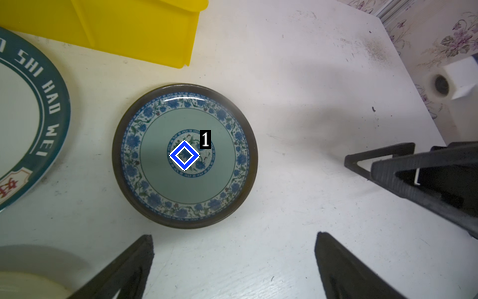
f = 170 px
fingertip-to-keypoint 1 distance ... 12cm
